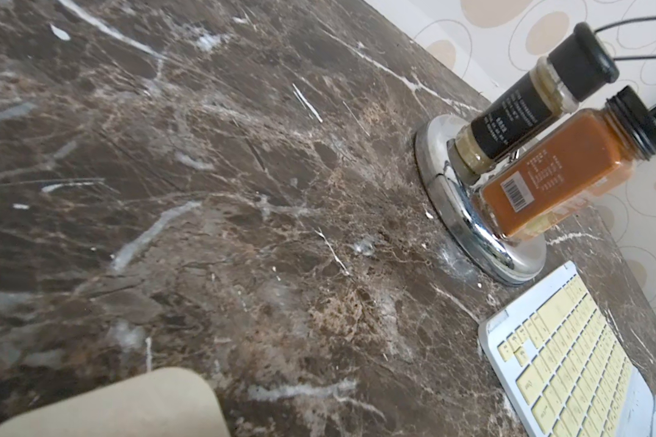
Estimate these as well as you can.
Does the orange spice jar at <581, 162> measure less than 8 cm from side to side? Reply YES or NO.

YES

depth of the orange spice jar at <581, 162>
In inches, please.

9.7

